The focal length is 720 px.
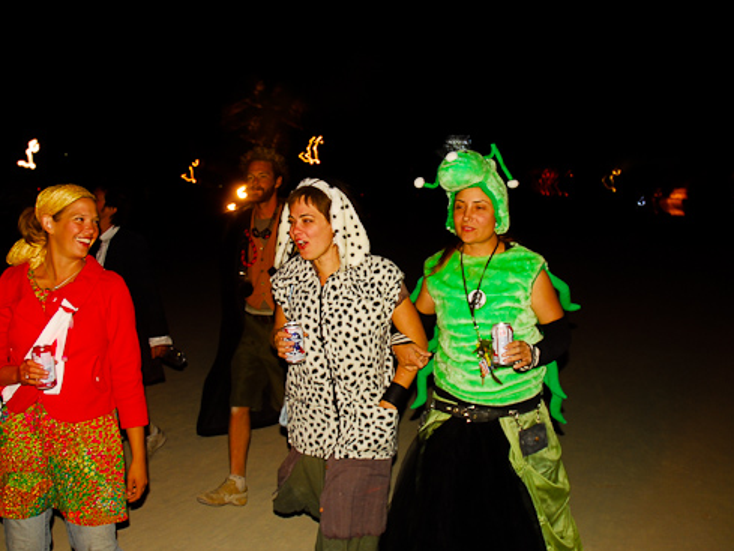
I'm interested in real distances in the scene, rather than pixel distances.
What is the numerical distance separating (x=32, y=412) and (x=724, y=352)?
8.62 metres

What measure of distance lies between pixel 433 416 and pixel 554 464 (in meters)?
0.61

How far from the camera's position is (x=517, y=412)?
340cm

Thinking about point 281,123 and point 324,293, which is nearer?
point 324,293

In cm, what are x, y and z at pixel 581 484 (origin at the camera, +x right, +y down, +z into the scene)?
(152, 148, 517)

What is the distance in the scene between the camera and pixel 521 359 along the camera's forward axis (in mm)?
3147

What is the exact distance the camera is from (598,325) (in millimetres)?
10775

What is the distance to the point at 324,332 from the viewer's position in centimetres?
326

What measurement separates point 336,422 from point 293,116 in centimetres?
314

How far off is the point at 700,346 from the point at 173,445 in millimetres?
6964

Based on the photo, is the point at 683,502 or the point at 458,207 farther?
the point at 683,502

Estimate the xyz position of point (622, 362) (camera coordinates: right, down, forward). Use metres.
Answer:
(3.02, 1.03, 8.67)

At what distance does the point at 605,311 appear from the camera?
11.8 meters

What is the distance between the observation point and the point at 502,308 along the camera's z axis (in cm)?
334

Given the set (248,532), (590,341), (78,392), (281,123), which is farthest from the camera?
(590,341)

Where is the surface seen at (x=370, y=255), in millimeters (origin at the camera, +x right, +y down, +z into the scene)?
(12, -92, 3407)

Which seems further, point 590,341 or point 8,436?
point 590,341

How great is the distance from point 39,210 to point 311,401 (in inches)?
56.7

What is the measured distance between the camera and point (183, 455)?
222 inches

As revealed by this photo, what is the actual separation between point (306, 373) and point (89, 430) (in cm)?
98

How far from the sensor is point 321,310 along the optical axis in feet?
10.7

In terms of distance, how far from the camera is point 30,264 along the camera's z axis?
2.92m

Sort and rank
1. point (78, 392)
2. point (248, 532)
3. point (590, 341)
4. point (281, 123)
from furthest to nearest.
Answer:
point (590, 341) → point (281, 123) → point (248, 532) → point (78, 392)
